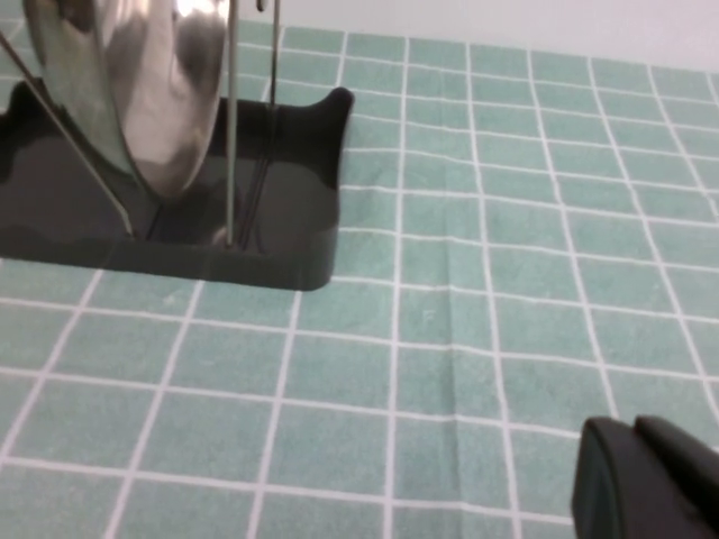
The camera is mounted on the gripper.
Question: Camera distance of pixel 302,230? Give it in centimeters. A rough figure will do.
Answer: Maybe 37 cm.

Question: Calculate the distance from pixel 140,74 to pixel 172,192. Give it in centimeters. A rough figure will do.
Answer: Around 6 cm.

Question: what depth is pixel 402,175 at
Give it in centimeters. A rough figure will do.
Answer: That's 41 cm.

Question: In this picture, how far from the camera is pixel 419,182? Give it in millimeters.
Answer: That's 405 mm.

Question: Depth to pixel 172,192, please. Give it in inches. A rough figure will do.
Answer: Roughly 13 in.

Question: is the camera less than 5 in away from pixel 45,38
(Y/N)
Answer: N

